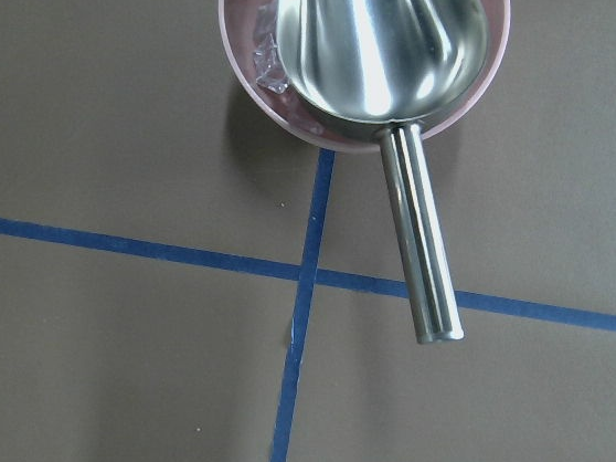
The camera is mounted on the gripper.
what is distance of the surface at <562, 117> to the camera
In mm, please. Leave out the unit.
334

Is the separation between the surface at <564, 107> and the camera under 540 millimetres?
Yep

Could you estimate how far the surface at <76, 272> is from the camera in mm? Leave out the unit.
316

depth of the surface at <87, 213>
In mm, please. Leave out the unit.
320

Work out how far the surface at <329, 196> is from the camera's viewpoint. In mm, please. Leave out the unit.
326

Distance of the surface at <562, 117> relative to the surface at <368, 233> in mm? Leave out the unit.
146

